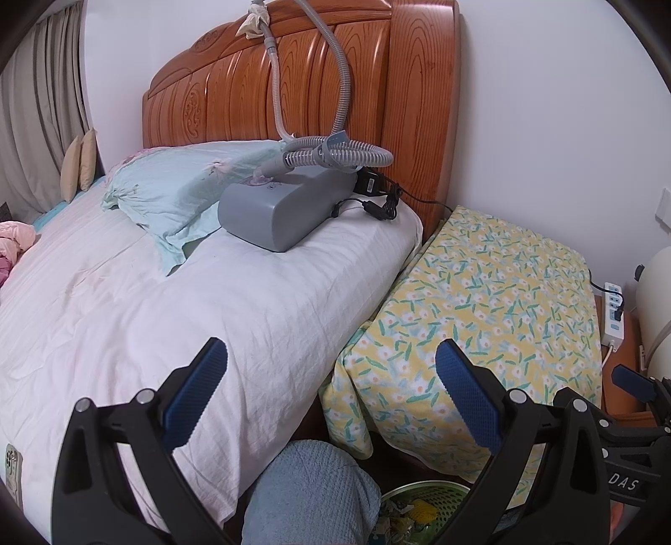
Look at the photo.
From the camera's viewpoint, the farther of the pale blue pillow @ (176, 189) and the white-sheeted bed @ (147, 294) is the pale blue pillow.
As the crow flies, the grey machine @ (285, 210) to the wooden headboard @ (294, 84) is 15.7 inches.
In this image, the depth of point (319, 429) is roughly 13.3 inches.
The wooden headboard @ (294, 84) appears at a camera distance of 19.5 inches.
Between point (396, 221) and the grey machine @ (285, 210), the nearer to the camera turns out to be the grey machine @ (285, 210).
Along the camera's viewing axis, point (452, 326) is 12.6 inches out.
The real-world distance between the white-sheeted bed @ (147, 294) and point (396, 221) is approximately 17.3 inches.
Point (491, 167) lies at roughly 20.0 inches from the camera.
